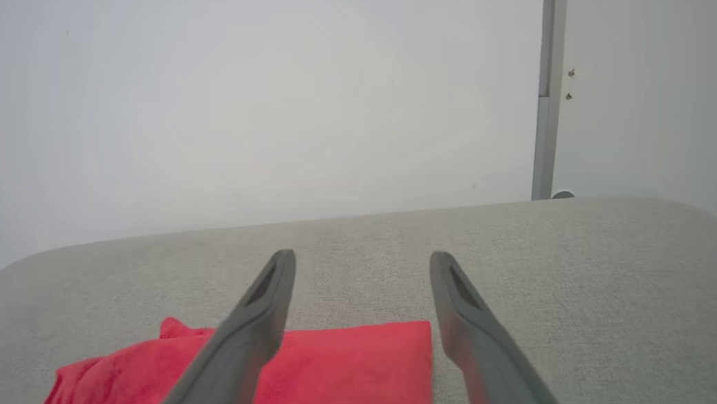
**How far off is point (626, 330) from whoever took this picture?**
Roughly 0.226 m

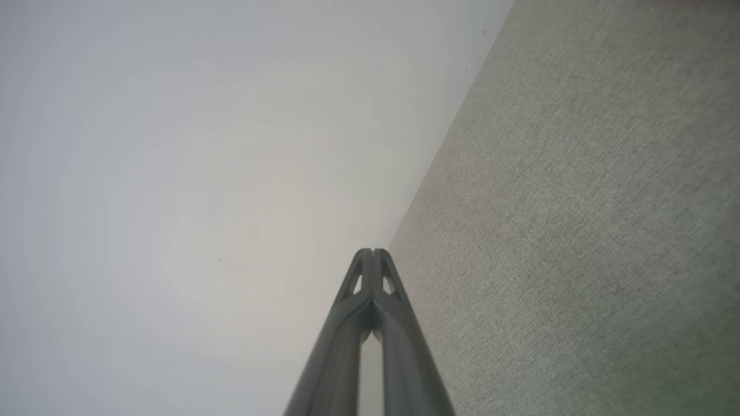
**How far off is point (263, 334) from whoever took this picture?**
Roughly 0.844 m

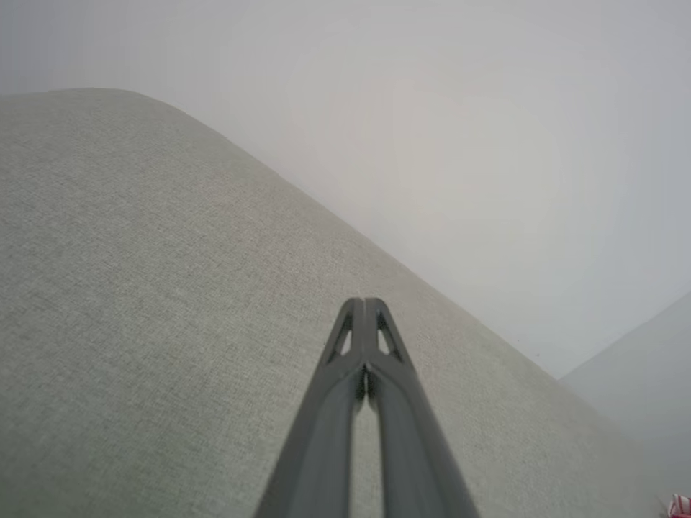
**How far off is point (396, 62) from whoever took this picture?**
Roughly 0.571 m

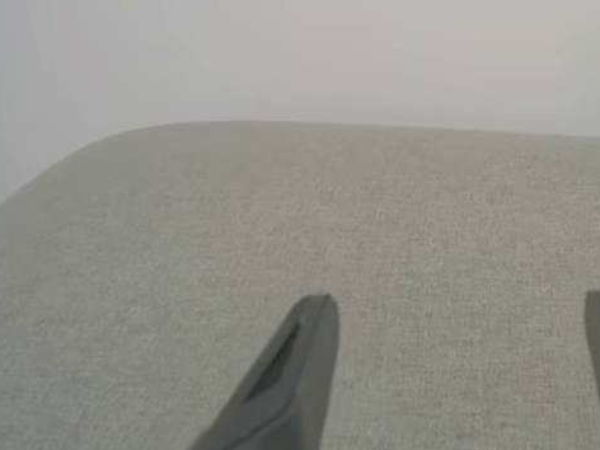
**How far off is point (207, 117) from whoever took this picture?**
Roughly 0.730 m

